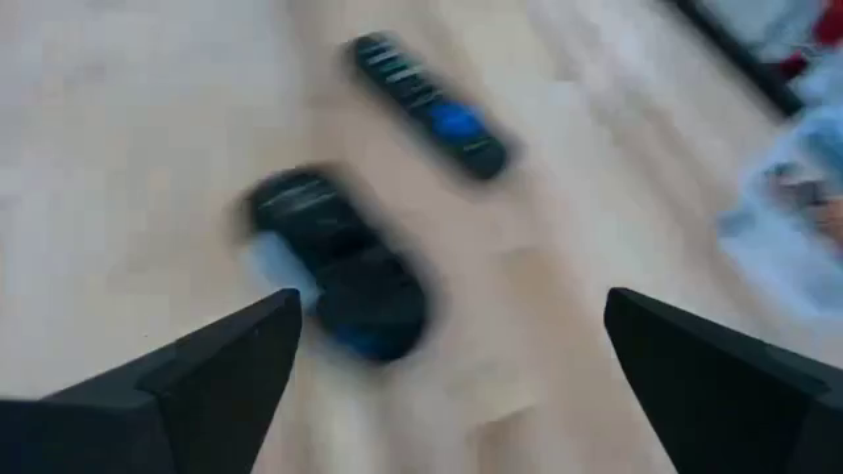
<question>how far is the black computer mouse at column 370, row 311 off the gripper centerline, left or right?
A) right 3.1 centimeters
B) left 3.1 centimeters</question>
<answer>B)</answer>
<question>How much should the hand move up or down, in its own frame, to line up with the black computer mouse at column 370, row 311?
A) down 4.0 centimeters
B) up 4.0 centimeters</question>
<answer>A)</answer>
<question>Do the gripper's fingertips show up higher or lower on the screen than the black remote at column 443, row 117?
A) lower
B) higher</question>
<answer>A)</answer>
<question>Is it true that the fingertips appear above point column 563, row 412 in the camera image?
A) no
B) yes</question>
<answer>B)</answer>
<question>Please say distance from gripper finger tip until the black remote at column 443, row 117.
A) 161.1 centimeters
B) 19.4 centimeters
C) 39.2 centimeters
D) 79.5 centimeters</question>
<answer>B)</answer>
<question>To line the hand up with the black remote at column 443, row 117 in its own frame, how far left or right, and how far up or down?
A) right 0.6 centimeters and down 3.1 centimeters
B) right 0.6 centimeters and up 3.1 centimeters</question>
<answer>B)</answer>
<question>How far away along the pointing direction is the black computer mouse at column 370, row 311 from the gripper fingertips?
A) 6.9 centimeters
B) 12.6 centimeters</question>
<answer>A)</answer>
